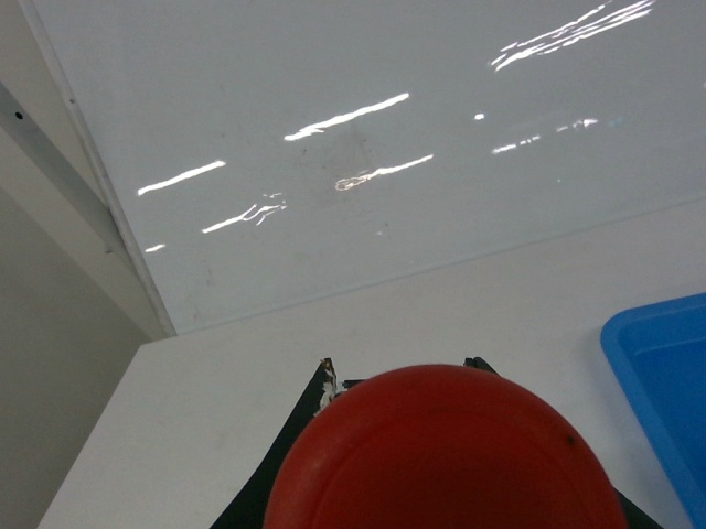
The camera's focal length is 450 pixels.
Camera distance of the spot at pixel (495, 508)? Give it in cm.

6.1 cm

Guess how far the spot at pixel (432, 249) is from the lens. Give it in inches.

22.5 in

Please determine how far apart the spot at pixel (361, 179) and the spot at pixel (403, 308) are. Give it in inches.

6.7 in

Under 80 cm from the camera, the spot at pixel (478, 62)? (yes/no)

Yes

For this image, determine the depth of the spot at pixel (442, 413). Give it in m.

0.071 m

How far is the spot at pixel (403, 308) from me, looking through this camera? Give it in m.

0.532 m

